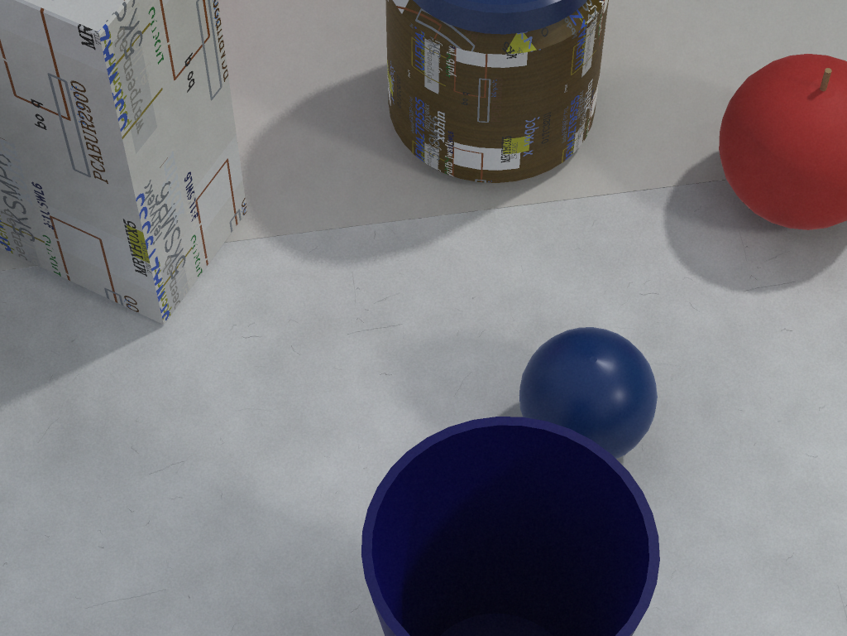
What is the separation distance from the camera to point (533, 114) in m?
0.681

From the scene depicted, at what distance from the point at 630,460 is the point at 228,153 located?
18.8 cm

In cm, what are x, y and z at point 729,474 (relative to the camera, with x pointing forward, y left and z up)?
(64.8, -11.1, -5.7)

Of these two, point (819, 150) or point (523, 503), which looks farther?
point (819, 150)

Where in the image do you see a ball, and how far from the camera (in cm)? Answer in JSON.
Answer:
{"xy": [591, 387], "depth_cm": 61.3}

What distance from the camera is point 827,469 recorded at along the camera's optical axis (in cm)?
64.9

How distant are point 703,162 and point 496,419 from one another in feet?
0.765

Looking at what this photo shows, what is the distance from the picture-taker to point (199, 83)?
0.625 meters

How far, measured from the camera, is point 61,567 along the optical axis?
0.628 meters

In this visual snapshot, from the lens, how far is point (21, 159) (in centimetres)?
63.5

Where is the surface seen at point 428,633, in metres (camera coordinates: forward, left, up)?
(0.600, -0.002, -0.106)

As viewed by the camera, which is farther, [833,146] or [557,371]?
[833,146]

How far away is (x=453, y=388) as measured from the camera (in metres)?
0.668

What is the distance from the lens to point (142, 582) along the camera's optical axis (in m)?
0.625

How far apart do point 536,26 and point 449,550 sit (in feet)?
0.640

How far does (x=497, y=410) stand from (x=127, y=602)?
0.151 m

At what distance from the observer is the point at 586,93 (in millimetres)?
697
